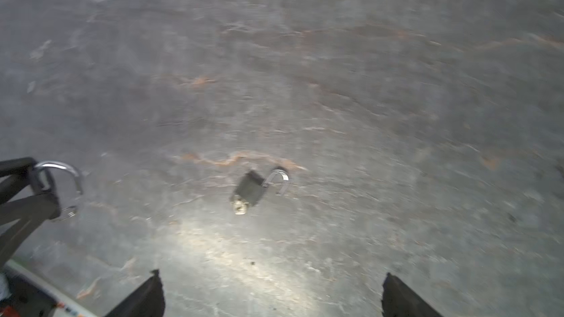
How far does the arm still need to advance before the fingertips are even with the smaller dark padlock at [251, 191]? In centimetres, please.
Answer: Approx. 18.2 centimetres.
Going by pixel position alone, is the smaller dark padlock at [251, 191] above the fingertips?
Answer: Yes.
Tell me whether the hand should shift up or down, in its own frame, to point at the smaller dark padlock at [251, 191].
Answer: In the gripper's own frame, the vertical direction toward the smaller dark padlock at [251, 191] is down.
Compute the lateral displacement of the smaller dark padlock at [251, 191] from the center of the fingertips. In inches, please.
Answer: For the smaller dark padlock at [251, 191]: 1.0 inches to the left.
